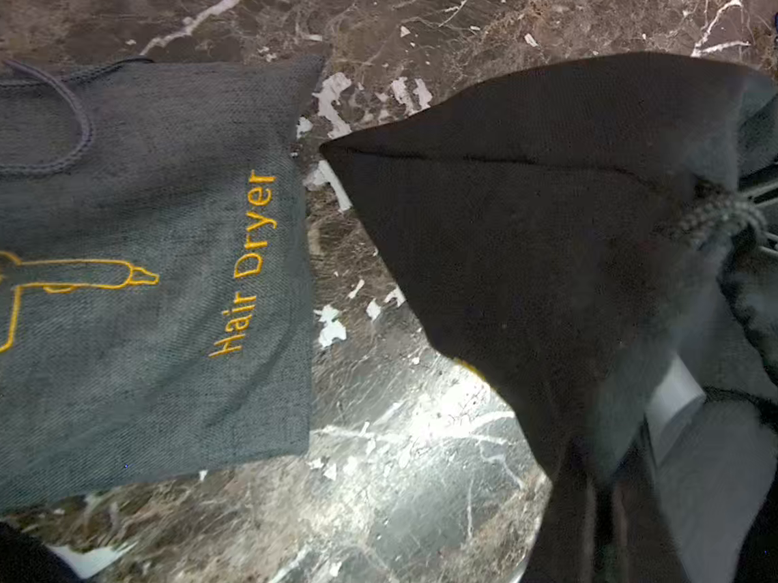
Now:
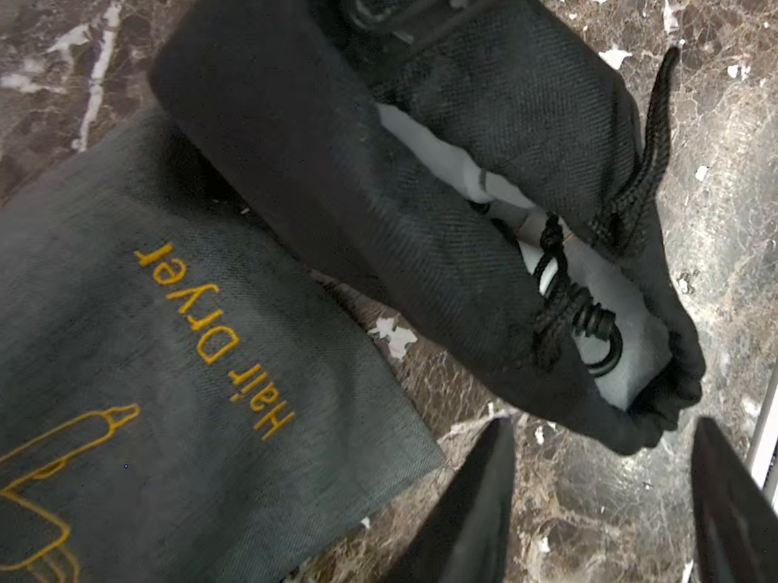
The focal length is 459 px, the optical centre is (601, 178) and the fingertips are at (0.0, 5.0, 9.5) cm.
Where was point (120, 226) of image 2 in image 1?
[256, 146]
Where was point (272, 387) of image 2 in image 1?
[248, 319]
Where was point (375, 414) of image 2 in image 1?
[280, 382]
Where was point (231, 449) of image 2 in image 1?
[192, 352]
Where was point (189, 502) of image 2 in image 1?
[139, 379]
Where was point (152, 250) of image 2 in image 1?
[261, 175]
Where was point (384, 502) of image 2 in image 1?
[235, 463]
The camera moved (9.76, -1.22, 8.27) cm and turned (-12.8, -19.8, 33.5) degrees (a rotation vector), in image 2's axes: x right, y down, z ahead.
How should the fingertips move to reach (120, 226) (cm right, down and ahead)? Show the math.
Same point in image 1: (256, 146)
Lens distortion: small
Corrected for the turn = (256, 146) rotated by (12.8, 19.8, -33.5) degrees = (459, 184)
Disparity in x = 459 - 120 = 339 px
Pixels from centre = 459 - 601 = -142 px
Depth = (focal length × move right - pixels from centre × move ahead) / disparity = (459 × 9.76 - (-142) × 8.27) / 339 = (4479.84 - (-1174.34)) / 339 = 5654.18 / 339 = 16.7 cm
Right of the camera = (x - centre x) × depth / focal length = (120 - 601) × 16.7 / 459 = -17.5 cm
Down from the camera = (y - centre y) × depth / focal length = (226 - 178) × 16.7 / 459 = 1.7 cm
Offset = (right, down, depth) - fingertips = (-17.5, 1.7, 16.7) - (0.0, 5.0, 9.5) = (-17.5, -3.3, 7.2) cm
If I closed now, would that point be between the fingertips? no
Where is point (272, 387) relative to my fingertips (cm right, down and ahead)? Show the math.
Same point in image 1: (248, 319)
Lens distortion: small
Corrected for the turn = (248, 319) rotated by (12.8, 19.8, -33.5) degrees = (539, 300)
Disparity in x = 539 - 272 = 267 px
Pixels from centre = 539 - 601 = -62 px
Depth = (focal length × move right - pixels from centre × move ahead) / disparity = (459 × 9.76 - (-62) × 8.27) / 267 = (4479.84 - (-512.74)) / 267 = 4992.58 / 267 = 18.7 cm
Right of the camera ≈ -13.4 cm
Down from the camera ≈ 8.0 cm
Offset = (right, down, depth) - fingertips = (-13.4, 8.0, 18.7) - (0.0, 5.0, 9.5) = (-13.4, 3.0, 9.2) cm
If I closed now, would that point be between the fingertips? no
